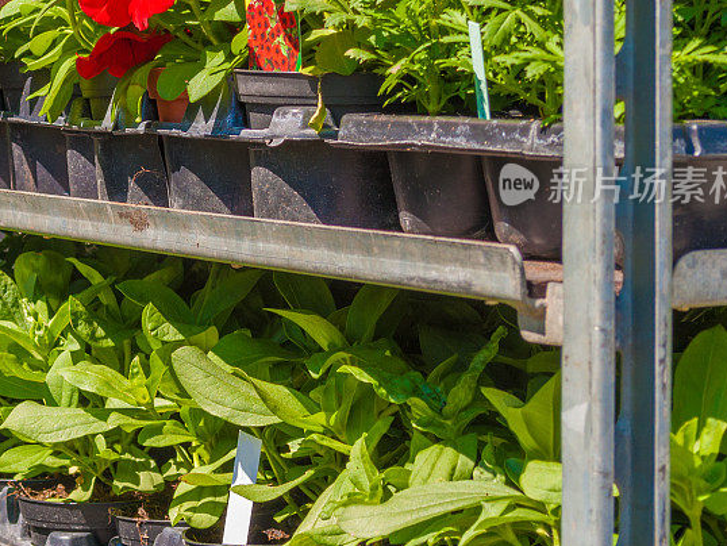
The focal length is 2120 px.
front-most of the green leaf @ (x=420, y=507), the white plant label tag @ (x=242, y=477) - the green leaf
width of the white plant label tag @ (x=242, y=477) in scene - 0.02 meters
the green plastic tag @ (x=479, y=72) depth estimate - 1.70 meters
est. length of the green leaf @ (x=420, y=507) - 0.15 meters
